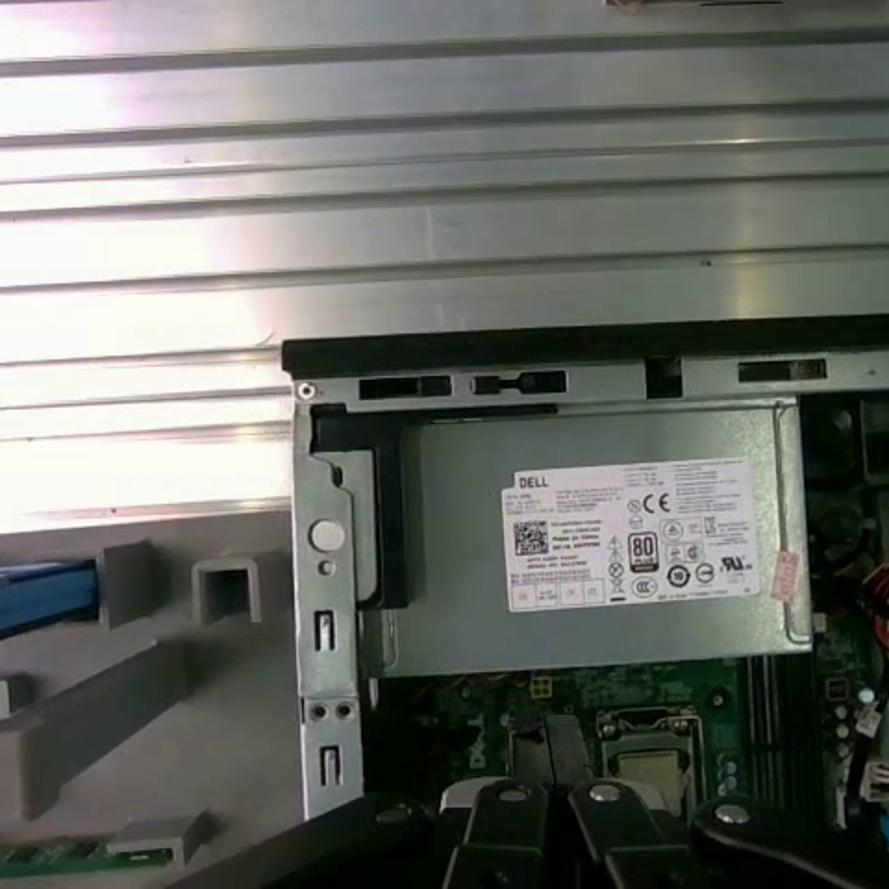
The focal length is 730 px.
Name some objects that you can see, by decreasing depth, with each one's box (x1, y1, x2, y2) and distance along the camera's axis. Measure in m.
- green motherboard: [815, 617, 878, 822]; 0.361 m
- green motherboard: [378, 661, 752, 800]; 0.358 m

